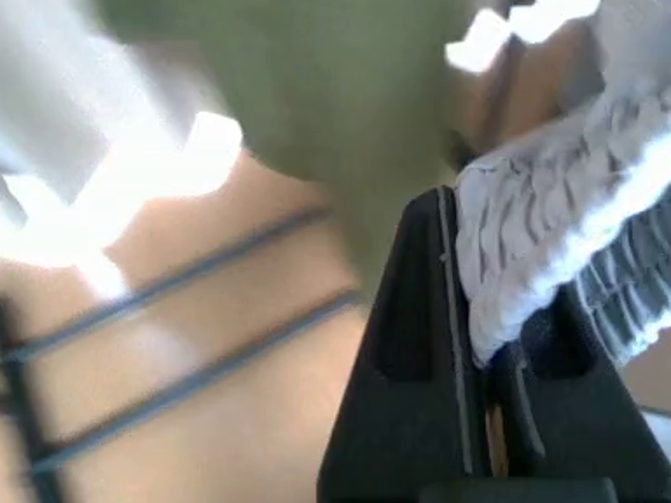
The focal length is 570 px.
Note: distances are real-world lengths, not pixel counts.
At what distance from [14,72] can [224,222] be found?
30.9 cm

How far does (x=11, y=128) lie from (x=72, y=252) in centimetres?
18.5

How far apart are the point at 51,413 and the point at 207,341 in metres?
0.192

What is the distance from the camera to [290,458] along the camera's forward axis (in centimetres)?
69.6

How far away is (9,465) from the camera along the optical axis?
68.1 centimetres

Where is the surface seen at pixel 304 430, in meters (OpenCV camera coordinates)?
(-0.034, 0.222, 0.712)

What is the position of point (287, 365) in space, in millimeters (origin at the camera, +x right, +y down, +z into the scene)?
(-58, 148, 749)

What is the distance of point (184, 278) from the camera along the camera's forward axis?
812mm

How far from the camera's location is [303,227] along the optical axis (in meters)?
0.833

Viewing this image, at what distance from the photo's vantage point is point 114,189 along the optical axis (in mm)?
868

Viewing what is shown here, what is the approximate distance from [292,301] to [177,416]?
19.9cm

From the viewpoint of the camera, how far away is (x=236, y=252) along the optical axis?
824 mm

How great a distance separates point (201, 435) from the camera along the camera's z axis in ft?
2.334

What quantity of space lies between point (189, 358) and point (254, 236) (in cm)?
19.1

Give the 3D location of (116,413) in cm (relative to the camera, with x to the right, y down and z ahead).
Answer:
(-26.2, 19.7, 73.1)

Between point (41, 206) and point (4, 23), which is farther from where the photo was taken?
point (41, 206)

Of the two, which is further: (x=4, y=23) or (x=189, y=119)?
(x=189, y=119)

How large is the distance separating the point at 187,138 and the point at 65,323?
11.91 inches

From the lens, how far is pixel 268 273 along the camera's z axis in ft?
2.624

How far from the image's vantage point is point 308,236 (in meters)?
0.825
